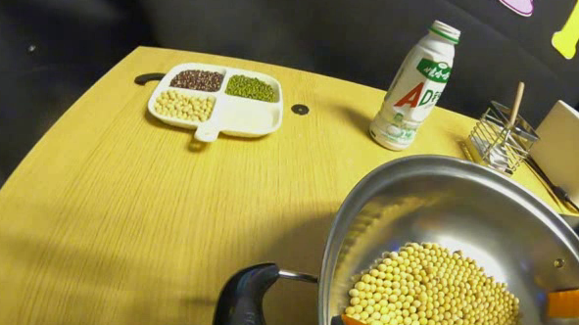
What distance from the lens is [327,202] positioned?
0.31 metres

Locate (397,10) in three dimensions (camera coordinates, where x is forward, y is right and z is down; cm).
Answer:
(53.9, 21.7, -35.2)

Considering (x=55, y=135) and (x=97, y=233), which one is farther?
(x=55, y=135)

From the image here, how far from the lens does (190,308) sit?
18.8 centimetres

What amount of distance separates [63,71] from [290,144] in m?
0.51

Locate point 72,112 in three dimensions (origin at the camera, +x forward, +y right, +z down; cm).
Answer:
(31.8, -26.7, -7.6)

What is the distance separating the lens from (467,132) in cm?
56.9

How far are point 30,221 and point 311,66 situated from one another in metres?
0.57

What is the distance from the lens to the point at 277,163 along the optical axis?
13.32 inches

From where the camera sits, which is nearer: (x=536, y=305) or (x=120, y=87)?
(x=536, y=305)

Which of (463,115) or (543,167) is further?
(463,115)

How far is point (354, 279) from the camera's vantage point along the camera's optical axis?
0.20 metres

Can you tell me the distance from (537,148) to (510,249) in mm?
480

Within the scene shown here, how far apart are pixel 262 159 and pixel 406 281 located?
204 mm

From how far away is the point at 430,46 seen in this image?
0.34 metres

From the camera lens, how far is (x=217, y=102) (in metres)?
0.37

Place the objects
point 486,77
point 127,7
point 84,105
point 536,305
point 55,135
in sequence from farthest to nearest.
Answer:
point 486,77
point 127,7
point 84,105
point 55,135
point 536,305

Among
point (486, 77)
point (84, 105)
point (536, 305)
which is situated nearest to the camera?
point (536, 305)

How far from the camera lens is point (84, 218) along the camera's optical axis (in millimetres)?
217

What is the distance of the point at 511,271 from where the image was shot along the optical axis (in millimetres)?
233

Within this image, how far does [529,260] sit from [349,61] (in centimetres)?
52.9

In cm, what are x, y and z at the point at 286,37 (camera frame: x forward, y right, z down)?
(56.3, -0.5, -27.4)

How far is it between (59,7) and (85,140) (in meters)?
0.39
